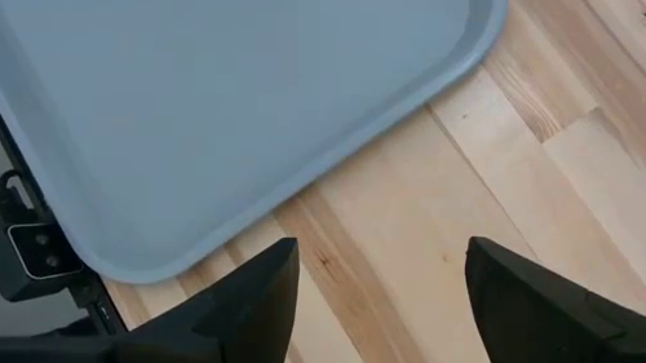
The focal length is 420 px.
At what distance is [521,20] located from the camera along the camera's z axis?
275mm

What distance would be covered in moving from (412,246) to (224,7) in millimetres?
223

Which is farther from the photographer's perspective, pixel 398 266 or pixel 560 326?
pixel 398 266

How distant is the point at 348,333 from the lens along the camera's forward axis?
0.283m

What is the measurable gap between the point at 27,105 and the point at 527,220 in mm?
378

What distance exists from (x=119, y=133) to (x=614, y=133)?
35.0 cm

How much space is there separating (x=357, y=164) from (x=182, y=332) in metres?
0.235

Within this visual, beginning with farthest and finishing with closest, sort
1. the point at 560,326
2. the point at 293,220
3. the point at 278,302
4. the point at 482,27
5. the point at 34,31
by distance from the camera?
the point at 34,31, the point at 293,220, the point at 482,27, the point at 278,302, the point at 560,326

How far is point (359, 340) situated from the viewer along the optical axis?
0.922 ft

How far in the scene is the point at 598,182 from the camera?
0.848ft

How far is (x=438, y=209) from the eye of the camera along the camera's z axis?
277mm

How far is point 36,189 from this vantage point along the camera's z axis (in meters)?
0.327

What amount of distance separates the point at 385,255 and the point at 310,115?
0.110 meters

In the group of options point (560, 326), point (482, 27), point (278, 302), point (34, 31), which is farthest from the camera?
point (34, 31)

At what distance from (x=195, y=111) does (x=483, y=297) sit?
27.0 centimetres

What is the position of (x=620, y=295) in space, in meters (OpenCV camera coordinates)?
(0.188, 0.072, 0.251)

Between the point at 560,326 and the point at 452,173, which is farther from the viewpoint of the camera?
the point at 452,173

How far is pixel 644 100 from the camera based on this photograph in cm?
25.7

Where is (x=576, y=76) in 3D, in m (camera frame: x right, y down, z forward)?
(0.168, -0.069, 0.266)

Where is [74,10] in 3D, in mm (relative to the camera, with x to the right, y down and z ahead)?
(-198, -136, 341)

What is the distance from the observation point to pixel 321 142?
29.2cm

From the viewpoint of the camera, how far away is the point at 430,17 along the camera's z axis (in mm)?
286

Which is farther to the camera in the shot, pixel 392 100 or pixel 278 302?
pixel 392 100
